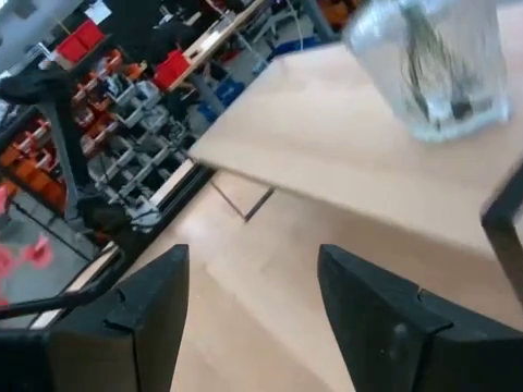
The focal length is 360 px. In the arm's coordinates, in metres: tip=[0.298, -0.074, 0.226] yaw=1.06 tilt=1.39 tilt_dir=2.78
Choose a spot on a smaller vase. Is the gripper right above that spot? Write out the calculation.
Smaller vase: pixel (435, 59)
Spot straight below the gripper: (377, 378)
Gap right in the image ≈ 0.102 m
Gap up in the image ≈ 0.116 m
Image right, in the arm's axes = (cos(yaw), sin(yaw)) = (cos(1.06), sin(1.06)) = (0.489, 0.872)
Image up, in the arm's axes = (-sin(yaw), cos(yaw)) = (-0.872, 0.489)
Move = gap right · image right + gap up · image up = 0.102 · (0.489, 0.872) + 0.116 · (-0.872, 0.489) = (-0.051, 0.146) m
Goal = tip + move = (0.298, -0.074) + (-0.051, 0.146) = (0.247, 0.072) m
Length of the move = √((-0.051)² + 0.146²) = 0.155 m
Lined up (within 0.02 m)? 0.155 ≥ 0.02, so no
